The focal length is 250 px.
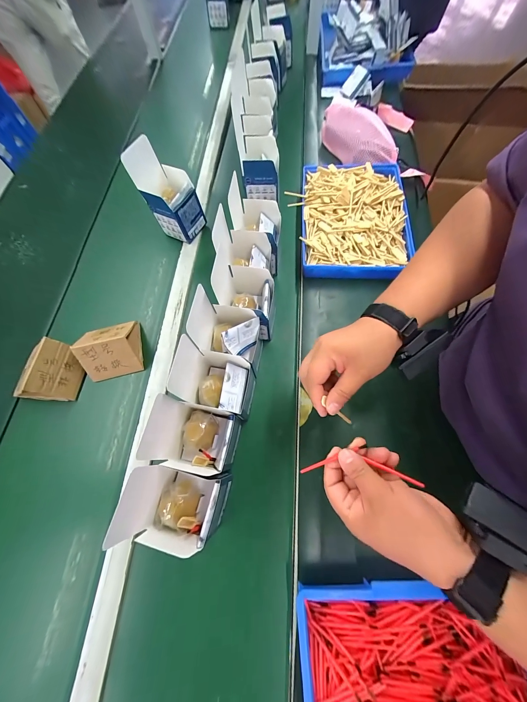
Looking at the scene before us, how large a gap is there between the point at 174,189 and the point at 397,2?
0.931 m

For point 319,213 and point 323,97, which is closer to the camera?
point 319,213

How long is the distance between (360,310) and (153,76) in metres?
1.271

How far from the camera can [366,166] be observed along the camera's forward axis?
610 mm

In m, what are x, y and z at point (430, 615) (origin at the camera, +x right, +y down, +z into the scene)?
(0.216, 0.342, 0.328)

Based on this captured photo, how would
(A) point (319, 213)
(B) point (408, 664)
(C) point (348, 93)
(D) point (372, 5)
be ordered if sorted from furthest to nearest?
(D) point (372, 5), (C) point (348, 93), (A) point (319, 213), (B) point (408, 664)

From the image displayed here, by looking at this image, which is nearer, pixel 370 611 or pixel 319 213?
pixel 370 611

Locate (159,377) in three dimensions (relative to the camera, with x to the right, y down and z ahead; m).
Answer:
(-0.206, 0.052, 0.504)

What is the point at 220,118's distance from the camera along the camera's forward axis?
823 mm

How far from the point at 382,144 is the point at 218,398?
0.732 metres

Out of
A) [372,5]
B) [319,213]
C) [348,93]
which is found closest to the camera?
[319,213]

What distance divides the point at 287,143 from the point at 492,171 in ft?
3.515

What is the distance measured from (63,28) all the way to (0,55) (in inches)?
27.72

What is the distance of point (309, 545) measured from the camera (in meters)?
0.403

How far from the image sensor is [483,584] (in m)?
0.199

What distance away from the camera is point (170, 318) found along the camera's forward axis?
0.561 meters

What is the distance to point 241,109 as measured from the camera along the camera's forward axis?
1.975 feet

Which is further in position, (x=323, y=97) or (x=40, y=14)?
(x=40, y=14)

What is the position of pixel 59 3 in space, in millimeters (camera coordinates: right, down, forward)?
(-937, -1598, 1167)

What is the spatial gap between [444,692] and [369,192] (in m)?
0.802

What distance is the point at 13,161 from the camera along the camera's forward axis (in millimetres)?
1569

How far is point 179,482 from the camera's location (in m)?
0.370

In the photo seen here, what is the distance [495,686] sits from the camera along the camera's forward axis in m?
0.292
